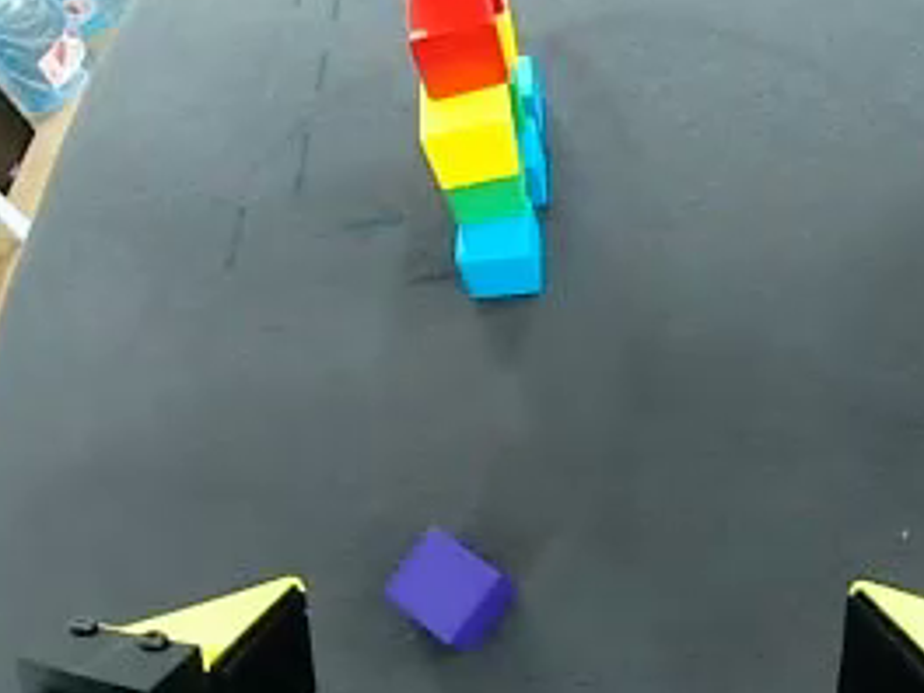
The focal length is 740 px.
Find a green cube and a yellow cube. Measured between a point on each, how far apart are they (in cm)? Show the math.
Green cube: pixel (495, 201), depth ≈ 28.7 cm
Yellow cube: pixel (463, 131), depth ≈ 25.1 cm
Gap in the image plane ≈ 2.1 cm
Depth gap = 28.7 - 25.1 = 3.6 cm
Total distance = √(gap in the image plane² + depth gap²) = √(2.1² + 3.6²) = 4.2 cm
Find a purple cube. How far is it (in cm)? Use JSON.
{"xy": [449, 589], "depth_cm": 23.5}
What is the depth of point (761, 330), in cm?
29.6
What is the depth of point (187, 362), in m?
0.326
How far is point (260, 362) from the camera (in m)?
0.321
